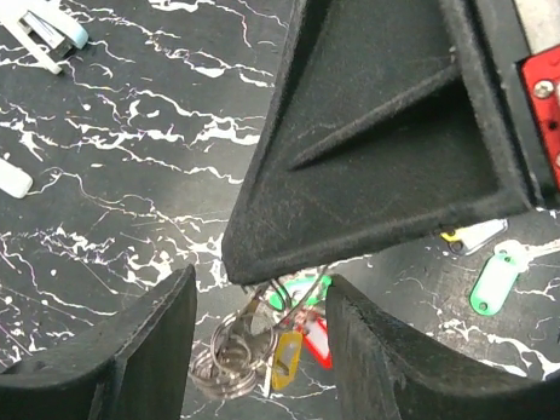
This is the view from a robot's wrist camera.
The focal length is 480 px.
greater camera distance (the surface at 131,259, the surface at 433,189): the surface at 131,259
the surface at 182,322 observed depth: 4.9 in
sensor-to-surface at 334,295 distance: 5.1 in
estimated depth of the surface at 121,386: 2.8 in
